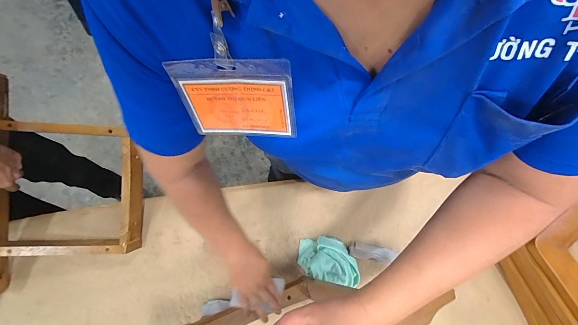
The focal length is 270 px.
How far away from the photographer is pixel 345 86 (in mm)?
224

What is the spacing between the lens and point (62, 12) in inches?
56.79

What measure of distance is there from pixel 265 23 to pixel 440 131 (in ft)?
0.535

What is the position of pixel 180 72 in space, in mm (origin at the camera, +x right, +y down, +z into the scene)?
(-87, -72, 219)

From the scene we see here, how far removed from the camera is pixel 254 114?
25.0 cm

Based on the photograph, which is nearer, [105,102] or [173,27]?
[173,27]

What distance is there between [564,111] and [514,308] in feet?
2.304

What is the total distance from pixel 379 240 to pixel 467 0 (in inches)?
23.99

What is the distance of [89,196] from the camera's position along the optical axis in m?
1.292

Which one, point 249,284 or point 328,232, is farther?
point 328,232

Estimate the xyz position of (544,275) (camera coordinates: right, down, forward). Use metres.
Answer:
(0.531, 0.235, 0.568)

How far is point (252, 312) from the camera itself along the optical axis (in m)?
0.551

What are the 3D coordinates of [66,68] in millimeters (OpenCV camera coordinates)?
(-1079, -455, 1328)

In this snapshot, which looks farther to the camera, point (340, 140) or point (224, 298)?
point (224, 298)

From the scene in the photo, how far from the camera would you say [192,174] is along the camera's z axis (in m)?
0.388

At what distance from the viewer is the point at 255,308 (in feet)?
1.794

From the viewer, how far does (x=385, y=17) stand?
0.194 m

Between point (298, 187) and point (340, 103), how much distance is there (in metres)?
0.487

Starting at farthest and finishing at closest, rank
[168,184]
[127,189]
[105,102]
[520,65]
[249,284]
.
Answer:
1. [105,102]
2. [127,189]
3. [249,284]
4. [168,184]
5. [520,65]

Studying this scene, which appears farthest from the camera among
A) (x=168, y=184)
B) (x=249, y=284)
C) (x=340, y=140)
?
(x=249, y=284)

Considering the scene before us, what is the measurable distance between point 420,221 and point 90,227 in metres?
0.817

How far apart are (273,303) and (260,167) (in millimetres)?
859

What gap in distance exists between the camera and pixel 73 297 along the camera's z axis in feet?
2.111
